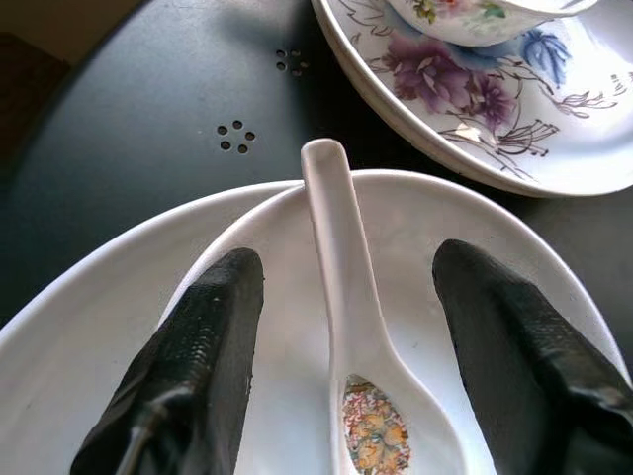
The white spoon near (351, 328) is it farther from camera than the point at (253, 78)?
no
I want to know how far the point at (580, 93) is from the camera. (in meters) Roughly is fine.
Seen from the camera, the point at (580, 93) lies at a depth of 0.23 m.
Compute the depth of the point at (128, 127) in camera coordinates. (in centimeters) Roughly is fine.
From the viewpoint of this photo, the point at (128, 127) is 15 cm away.
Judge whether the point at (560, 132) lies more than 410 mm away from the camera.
no
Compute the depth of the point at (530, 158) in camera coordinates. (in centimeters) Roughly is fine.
In camera coordinates, the point at (530, 158) has a depth of 20 cm.
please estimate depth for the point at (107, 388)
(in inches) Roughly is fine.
The range from the camera to the point at (107, 388) is 5 in.
